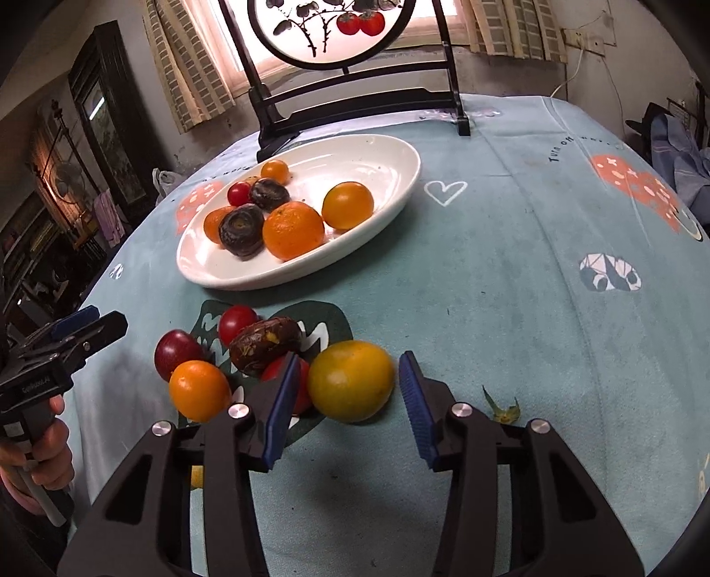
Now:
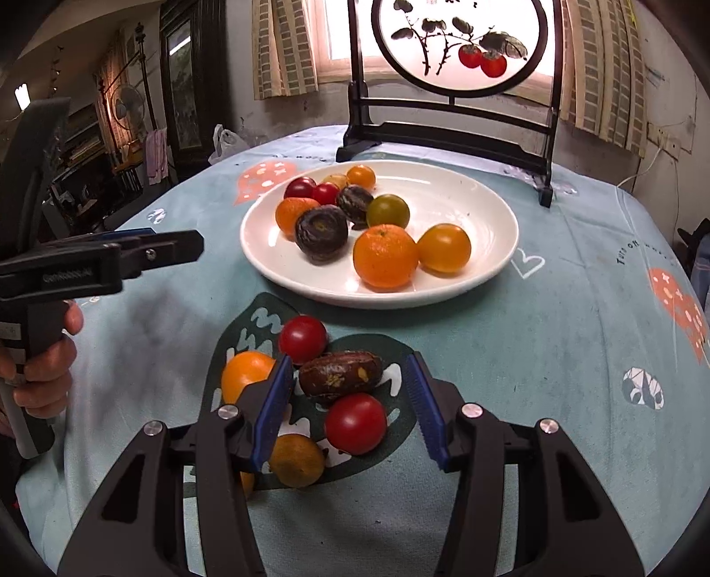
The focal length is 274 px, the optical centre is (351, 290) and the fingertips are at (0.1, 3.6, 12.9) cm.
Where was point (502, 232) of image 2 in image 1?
[406, 170]
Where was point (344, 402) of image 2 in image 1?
[267, 367]
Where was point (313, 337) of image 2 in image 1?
[243, 321]
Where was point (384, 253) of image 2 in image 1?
[283, 228]
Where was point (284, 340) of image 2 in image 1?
[221, 332]
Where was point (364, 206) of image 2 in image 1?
[275, 195]
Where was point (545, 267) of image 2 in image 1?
[467, 189]
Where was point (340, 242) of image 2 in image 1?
[259, 233]
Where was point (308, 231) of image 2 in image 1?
[228, 232]
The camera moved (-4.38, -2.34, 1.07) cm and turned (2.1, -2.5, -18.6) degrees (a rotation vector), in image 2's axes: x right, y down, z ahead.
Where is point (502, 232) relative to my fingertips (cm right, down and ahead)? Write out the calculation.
Same point in image 1: (406, 170)
Lens distortion: too large to triangulate
Estimated depth ≈ 21.1 cm
Right of the camera ≈ 13.4 cm
Down from the camera ≈ -5.1 cm
From the fingertips = (right, down, depth) - fingertips = (13.4, -5.1, 21.1) - (0.1, 3.6, 12.9) = (13.3, -8.7, 8.2) cm
Between the fingers? no
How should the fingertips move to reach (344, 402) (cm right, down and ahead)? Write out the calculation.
Same point in image 1: (267, 367)
Lens distortion: small
Corrected for the turn = (267, 367) rotated by (-2.1, 2.5, 18.6) degrees = (257, 348)
Parallax in x = 257 - 344 = -87 px
Pixels from centre = 257 - 351 = -94 px
Depth = (focal length · move right - pixels from centre · move ahead) / parallax = (274 · (-4.38) - (-94) · 1.07) / (-87) = (-1200.12 - (-100.58)) / (-87) = -1099.54 / (-87) = 12.6 cm
Right of the camera ≈ -0.4 cm
Down from the camera ≈ 5.5 cm
From the fingertips = (right, down, depth) - fingertips = (-0.4, 5.5, 12.6) - (0.1, 3.6, 12.9) = (-0.5, 1.9, -0.3) cm
Between the fingers? maybe
